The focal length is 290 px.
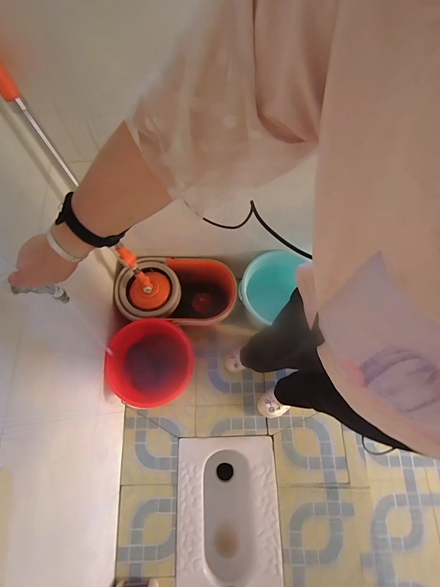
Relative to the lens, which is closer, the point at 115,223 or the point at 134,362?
the point at 115,223

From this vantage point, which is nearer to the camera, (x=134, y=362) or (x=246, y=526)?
(x=134, y=362)

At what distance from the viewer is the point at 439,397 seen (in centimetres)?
20.4

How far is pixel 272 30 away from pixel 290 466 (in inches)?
56.11

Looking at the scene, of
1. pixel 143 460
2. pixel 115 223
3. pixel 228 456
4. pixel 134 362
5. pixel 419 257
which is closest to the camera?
pixel 419 257

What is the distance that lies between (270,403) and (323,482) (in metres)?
0.388

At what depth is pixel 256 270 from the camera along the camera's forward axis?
123.0 centimetres

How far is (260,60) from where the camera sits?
17.7 centimetres

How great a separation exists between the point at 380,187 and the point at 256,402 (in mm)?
1266

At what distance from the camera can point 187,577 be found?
1100mm

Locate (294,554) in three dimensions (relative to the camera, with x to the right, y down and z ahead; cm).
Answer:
(29.8, 107.2, 117.3)

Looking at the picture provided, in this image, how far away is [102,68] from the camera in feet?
1.627

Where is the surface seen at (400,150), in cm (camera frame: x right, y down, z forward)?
(9.3, -7.3, 15.9)

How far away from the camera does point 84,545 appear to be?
97.3 cm

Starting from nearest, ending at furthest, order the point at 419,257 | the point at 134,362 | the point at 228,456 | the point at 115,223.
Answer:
the point at 419,257 → the point at 115,223 → the point at 134,362 → the point at 228,456

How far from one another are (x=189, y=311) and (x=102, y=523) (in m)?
0.892

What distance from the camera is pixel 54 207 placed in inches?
28.50

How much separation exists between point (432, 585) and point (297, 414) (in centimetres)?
86.7

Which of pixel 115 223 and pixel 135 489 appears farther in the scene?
pixel 135 489

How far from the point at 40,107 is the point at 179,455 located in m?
1.292

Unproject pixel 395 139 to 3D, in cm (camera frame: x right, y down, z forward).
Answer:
(8.9, -7.8, 15.8)

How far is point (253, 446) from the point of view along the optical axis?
50.09 inches

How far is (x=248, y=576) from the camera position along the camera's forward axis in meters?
1.140
